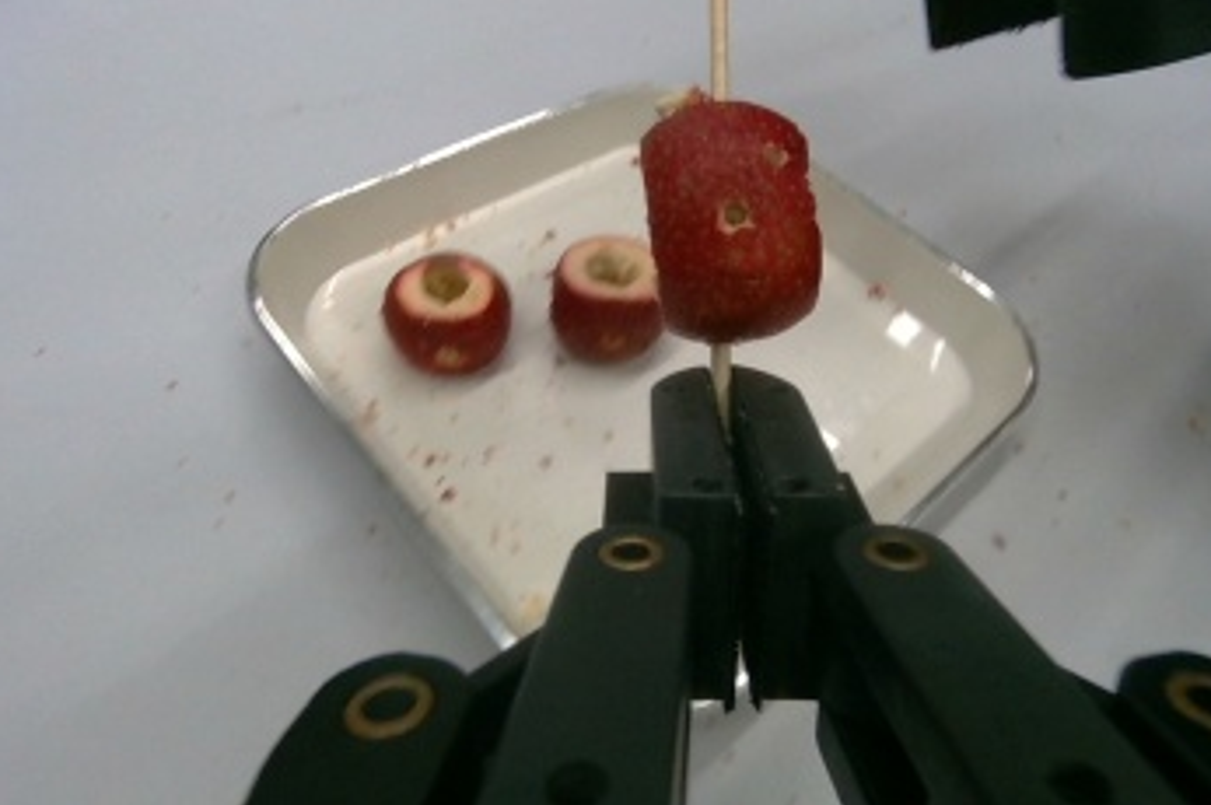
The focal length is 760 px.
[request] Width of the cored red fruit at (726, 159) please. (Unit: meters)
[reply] 0.018 m, roughly.
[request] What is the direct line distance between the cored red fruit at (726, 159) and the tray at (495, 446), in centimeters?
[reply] roughly 10.3 cm
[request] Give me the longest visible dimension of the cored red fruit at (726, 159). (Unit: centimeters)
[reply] It's about 2.7 cm long.
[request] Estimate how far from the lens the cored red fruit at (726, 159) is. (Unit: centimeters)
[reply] Around 8.3 cm.
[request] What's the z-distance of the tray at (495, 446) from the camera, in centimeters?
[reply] Approximately 17.0 cm.
